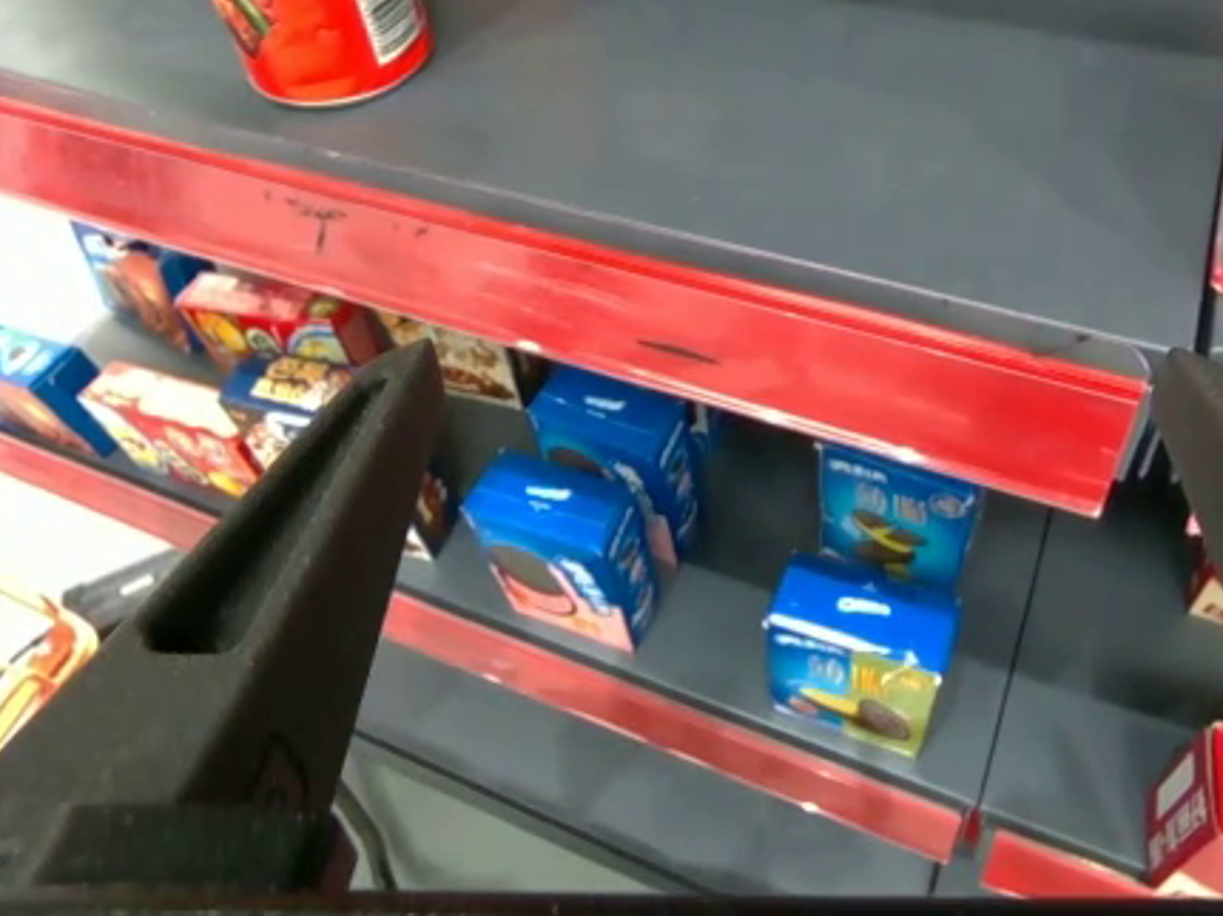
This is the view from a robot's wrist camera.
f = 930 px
[request] Tell me how wide the cracker box @ (860, 630) is.
A: 4.6 cm
B: 44.3 cm
C: 20.8 cm
D: 9.8 cm
[reply] D
[request] Would you say the waffle box @ (556, 519) is wider than 20 cm?
A: No
B: Yes
[reply] A
[request] How far from the waffle box @ (556, 519) is the cracker box @ (860, 630)?
A: 11.6 cm
B: 31.9 cm
C: 19.2 cm
D: 53.0 cm
[reply] C
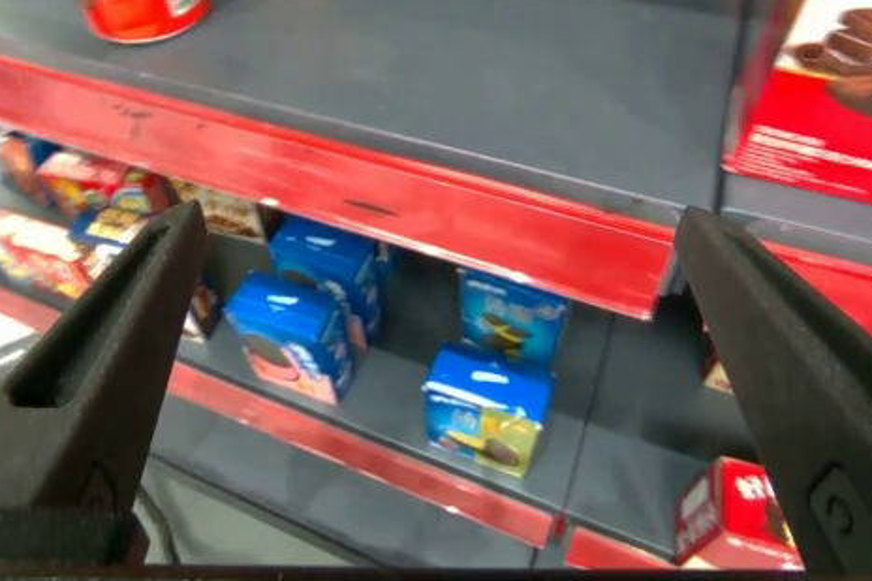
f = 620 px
[request] How far from the waffle box @ (284, 316) is the cracker box @ (485, 393)?
A: 19.4 cm
B: 10.5 cm
C: 5.7 cm
[reply] A
